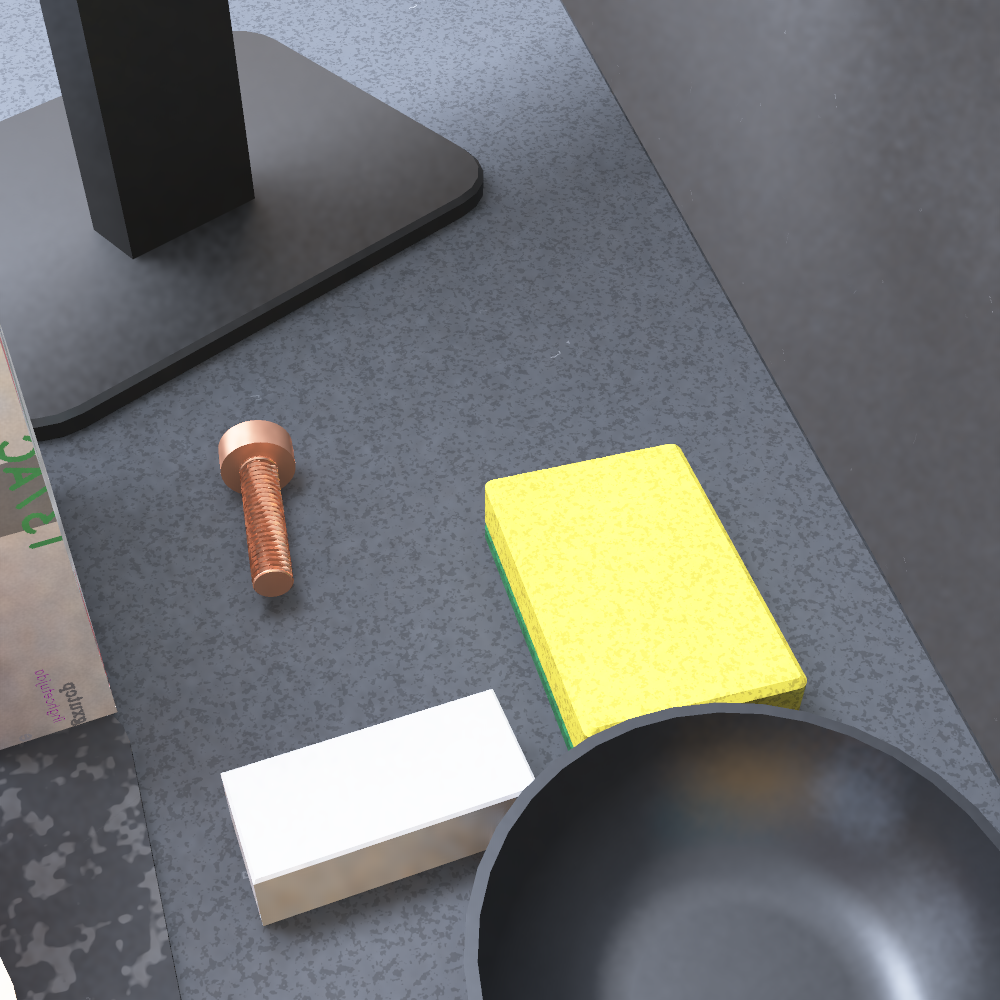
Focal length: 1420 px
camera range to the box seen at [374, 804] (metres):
0.341
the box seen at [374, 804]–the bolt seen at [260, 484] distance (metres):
0.119
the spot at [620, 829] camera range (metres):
0.346
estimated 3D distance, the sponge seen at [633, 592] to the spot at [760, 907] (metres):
0.089
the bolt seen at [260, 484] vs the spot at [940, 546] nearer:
bolt seen at [260, 484]
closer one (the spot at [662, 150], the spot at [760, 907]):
spot at [760, 907]
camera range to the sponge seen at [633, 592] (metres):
0.385
